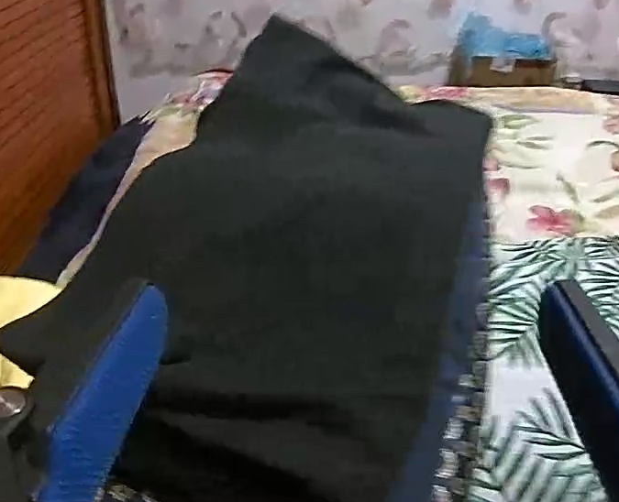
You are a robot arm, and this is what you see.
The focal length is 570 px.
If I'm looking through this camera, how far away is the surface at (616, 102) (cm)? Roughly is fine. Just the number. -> 131
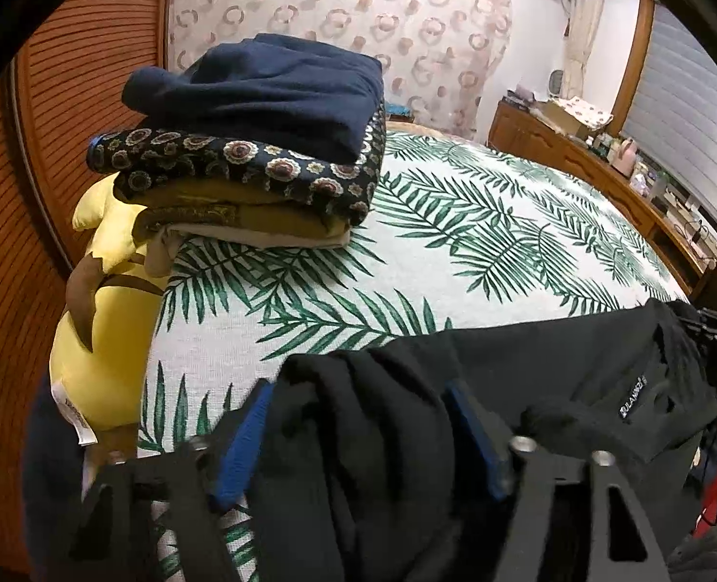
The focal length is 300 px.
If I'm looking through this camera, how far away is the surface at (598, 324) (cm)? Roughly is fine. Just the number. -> 17
